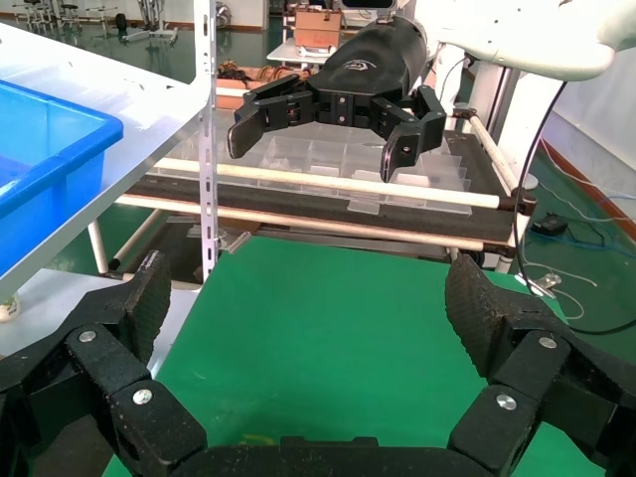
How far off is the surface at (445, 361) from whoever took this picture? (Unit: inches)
25.8
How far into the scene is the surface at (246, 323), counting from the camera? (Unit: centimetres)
67.0
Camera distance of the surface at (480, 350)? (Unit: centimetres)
13.4
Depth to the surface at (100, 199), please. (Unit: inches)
14.5
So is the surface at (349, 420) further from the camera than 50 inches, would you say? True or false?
false
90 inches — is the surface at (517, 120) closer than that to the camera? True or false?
true
